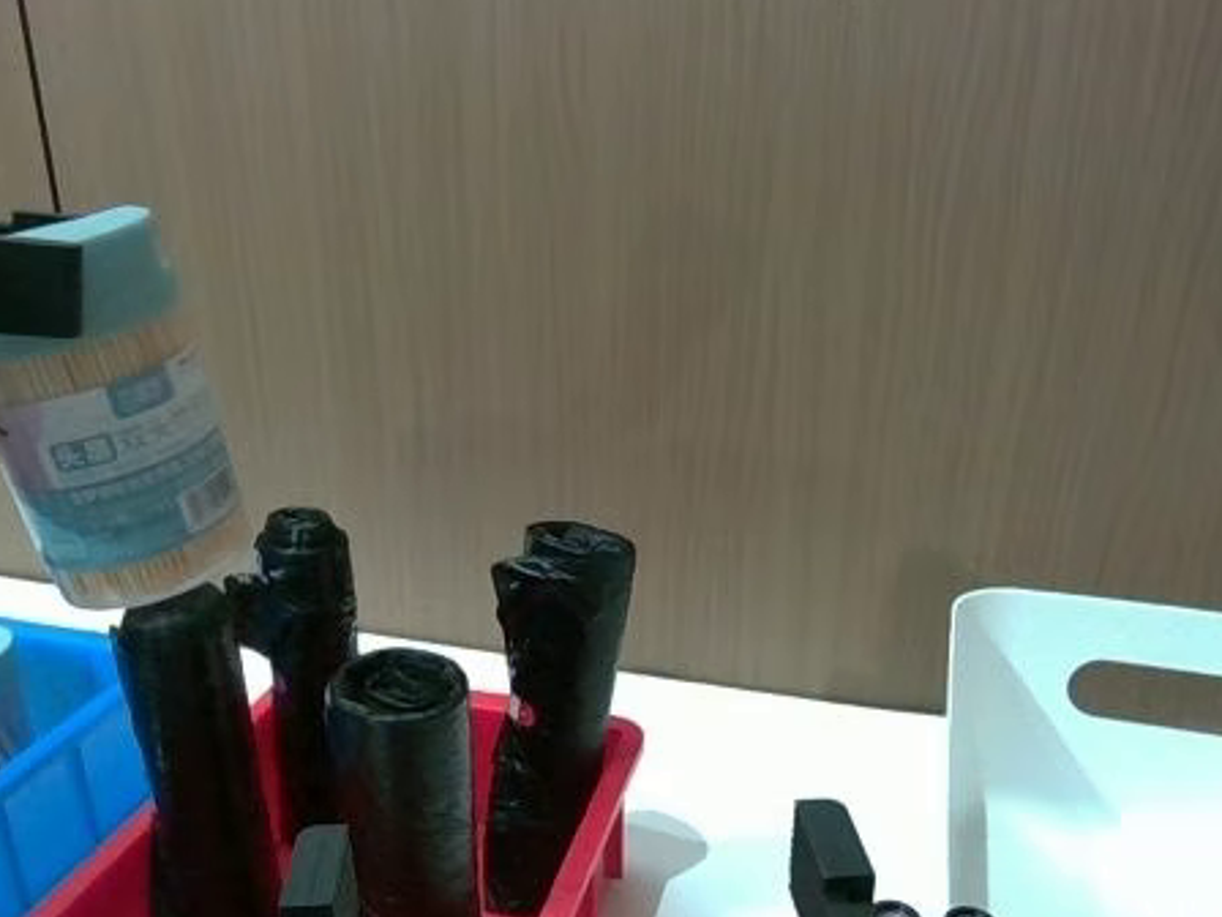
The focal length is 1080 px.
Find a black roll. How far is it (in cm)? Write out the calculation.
Location: (211, 855)
Edges: (151, 778), (254, 764)
Span in the image = √((254 - 151)² + (778 - 764)²) = 104 px
Actual span ≈ 3.6 cm
Depth = focal length × actual span / span in the image = 1080 × 3.6 / 104 = 37.4 cm
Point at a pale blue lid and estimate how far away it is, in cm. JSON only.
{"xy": [126, 277], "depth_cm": 22.0}
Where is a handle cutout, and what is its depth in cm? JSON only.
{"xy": [1119, 691], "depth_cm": 57.2}
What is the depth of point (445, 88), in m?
0.574
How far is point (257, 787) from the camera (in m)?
0.405
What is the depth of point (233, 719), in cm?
38.5
